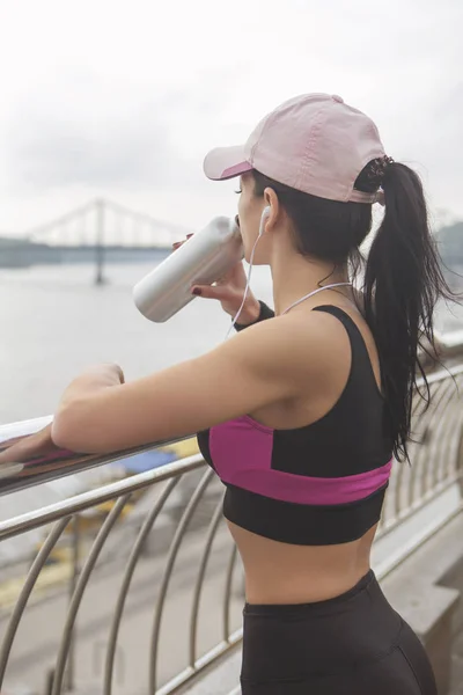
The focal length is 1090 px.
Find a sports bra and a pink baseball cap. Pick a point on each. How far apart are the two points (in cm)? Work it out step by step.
Sports bra: at (309, 462), depth ~ 146.3 cm
Pink baseball cap: at (306, 150), depth ~ 149.2 cm
Gap across the image ~ 42.4 cm
Depth gap = 149.2 - 146.3 = 2.9 cm
Distance = sqrt(gap across the image**2 + depth gap**2) = sqrt(42.4**2 + 2.9**2) = 42.5 cm
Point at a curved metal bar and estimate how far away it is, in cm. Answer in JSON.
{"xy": [200, 579], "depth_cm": 229.2}
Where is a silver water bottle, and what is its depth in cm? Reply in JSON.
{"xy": [189, 269], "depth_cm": 170.7}
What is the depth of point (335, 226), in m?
1.515
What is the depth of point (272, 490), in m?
1.490
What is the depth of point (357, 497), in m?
1.524
